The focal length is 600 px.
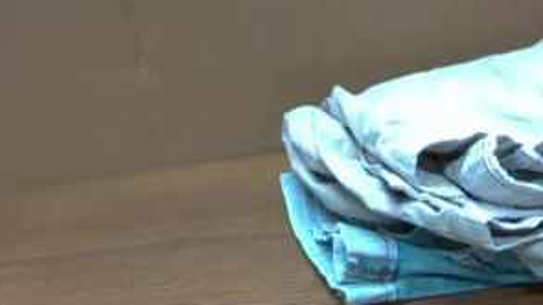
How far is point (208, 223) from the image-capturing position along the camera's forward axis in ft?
1.71

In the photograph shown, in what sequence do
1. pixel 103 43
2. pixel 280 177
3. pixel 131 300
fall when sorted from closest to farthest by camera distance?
pixel 131 300 → pixel 280 177 → pixel 103 43

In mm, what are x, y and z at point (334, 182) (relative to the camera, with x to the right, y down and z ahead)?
(44, 22, 432)

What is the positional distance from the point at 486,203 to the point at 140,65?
0.37m

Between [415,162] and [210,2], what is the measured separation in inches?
11.59

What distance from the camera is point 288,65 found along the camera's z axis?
60.0 cm

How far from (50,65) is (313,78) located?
26.4 centimetres

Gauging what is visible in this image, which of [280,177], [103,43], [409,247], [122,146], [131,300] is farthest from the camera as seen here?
[122,146]

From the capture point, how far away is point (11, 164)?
64.2 centimetres

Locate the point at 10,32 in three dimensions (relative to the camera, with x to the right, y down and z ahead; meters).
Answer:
(-0.254, -0.117, 0.573)

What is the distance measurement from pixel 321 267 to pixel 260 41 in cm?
25.6

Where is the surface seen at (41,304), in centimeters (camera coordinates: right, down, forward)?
(-17.5, 11.5, 44.1)

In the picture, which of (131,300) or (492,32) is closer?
(131,300)

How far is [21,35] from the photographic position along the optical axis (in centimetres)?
57.6

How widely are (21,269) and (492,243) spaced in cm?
37.6

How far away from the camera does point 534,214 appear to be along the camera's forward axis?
333 mm

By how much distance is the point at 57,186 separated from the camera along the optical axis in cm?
63.6

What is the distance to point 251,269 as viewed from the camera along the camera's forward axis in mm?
449

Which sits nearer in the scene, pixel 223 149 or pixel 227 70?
pixel 227 70

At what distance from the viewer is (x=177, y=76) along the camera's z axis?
60.1 cm

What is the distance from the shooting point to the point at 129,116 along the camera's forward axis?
0.62m

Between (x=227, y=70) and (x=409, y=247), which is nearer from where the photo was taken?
(x=409, y=247)

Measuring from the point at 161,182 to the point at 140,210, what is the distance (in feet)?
0.19
